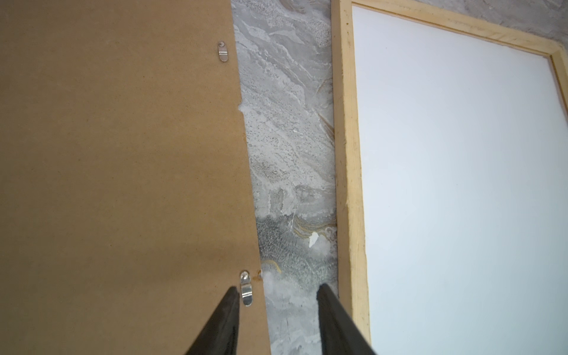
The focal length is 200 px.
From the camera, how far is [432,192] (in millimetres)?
205

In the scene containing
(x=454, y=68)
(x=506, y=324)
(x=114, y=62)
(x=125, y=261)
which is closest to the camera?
(x=125, y=261)

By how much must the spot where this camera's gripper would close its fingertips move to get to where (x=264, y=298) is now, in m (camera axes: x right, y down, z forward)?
(-0.010, 0.033, 0.060)

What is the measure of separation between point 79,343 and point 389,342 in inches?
8.95

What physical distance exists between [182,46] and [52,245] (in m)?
0.178

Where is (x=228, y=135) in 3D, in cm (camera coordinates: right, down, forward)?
(-4.4, -3.8, 17.5)

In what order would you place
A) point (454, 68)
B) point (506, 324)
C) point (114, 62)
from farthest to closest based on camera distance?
point (454, 68) → point (506, 324) → point (114, 62)

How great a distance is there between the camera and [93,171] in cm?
15.0

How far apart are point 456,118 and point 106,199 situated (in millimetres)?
356

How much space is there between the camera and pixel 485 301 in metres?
0.191

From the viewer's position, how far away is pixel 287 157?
183mm

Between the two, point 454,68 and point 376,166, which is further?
point 454,68

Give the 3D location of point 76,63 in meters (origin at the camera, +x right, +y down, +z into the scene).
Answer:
(-0.166, -0.093, 0.164)

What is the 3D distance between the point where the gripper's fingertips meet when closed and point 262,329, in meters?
0.077

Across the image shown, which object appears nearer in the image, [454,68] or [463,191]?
[463,191]

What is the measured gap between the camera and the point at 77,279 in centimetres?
13.5

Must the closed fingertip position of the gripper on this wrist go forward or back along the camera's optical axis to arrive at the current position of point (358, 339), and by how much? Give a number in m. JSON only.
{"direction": "back", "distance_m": 0.031}

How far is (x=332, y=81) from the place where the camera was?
210mm

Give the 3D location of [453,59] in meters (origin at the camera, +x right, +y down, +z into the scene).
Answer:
(0.222, -0.146, 0.252)

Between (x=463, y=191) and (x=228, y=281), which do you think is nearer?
(x=228, y=281)

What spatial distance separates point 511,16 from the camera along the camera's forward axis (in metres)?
0.296

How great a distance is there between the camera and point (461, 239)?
0.200 m

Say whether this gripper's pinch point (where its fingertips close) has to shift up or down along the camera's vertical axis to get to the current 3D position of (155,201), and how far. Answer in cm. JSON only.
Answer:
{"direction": "up", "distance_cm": 3.8}

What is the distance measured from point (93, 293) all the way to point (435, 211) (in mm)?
296

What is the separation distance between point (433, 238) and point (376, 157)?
0.092 meters

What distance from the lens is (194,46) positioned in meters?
0.187

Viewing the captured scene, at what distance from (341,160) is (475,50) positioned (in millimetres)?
265
